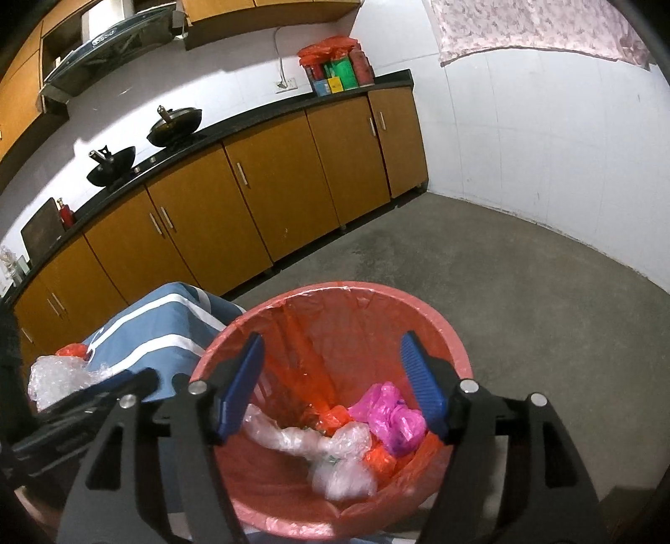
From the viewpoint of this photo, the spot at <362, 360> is 33.8cm away.
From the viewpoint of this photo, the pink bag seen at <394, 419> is 26.5cm away.
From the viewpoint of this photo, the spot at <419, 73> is 109.6cm away.
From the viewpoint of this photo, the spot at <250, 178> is 103.4cm away.
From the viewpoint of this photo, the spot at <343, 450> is 27.2cm away.
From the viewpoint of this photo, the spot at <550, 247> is 87.2cm away.
